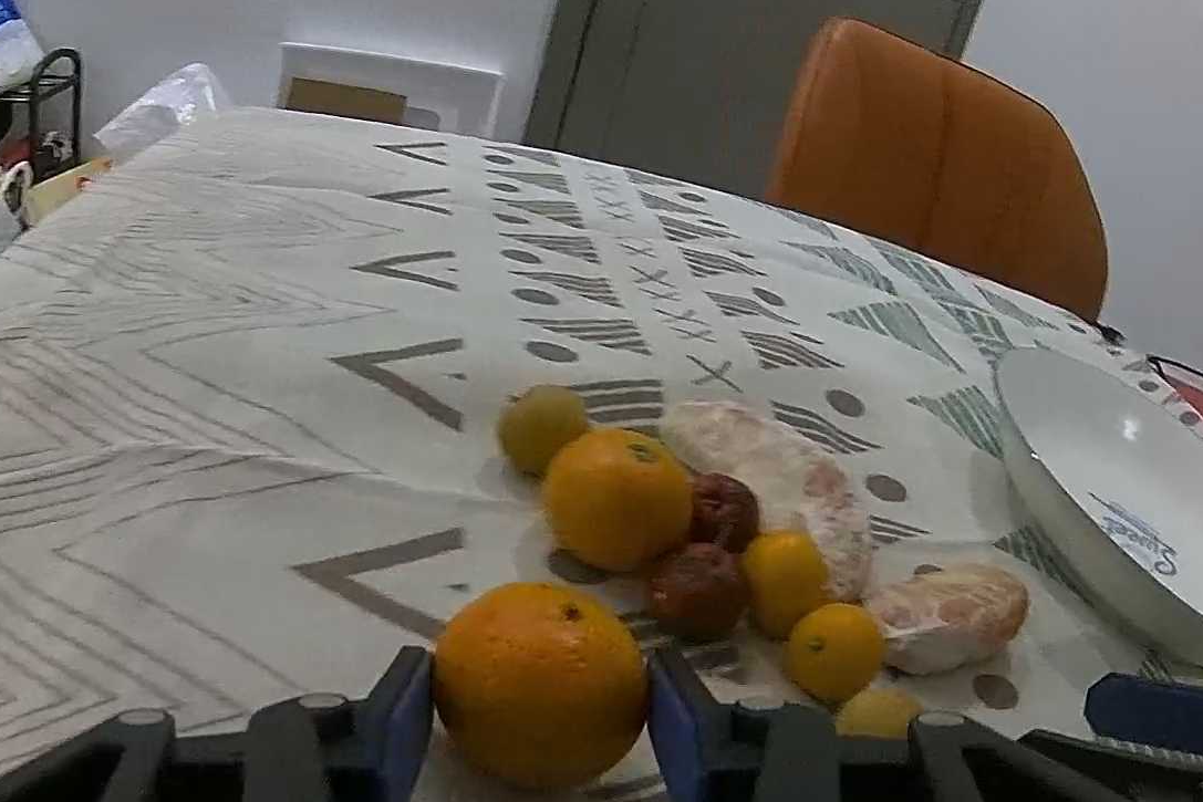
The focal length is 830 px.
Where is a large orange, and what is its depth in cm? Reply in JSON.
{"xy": [537, 668], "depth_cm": 13.5}
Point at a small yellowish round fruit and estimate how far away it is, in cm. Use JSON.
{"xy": [831, 648], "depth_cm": 19.1}
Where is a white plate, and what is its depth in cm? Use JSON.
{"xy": [1146, 508], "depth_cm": 32.7}
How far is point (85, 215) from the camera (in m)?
0.311
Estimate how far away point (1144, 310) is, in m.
1.024
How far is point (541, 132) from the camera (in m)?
1.631
